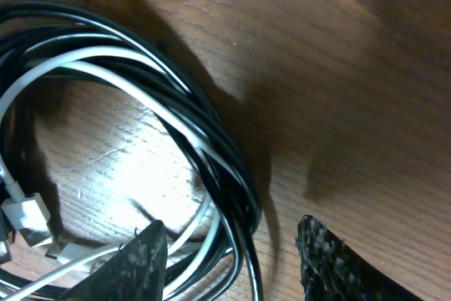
If the camera had to face away from the plug at pixel (27,213), which way would it rotate, left or right? Return JSON.
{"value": "right"}
With 12 o'clock as straight ahead, which is closer to the direction of the plug at pixel (27,213) for a viewer at the camera looking where it looks: 9 o'clock or 3 o'clock? Return JSON.
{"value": "9 o'clock"}
Does the wood grain at pixel (347,82) come after or before the image centre in a right-to-left scan? Return JSON.
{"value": "before"}
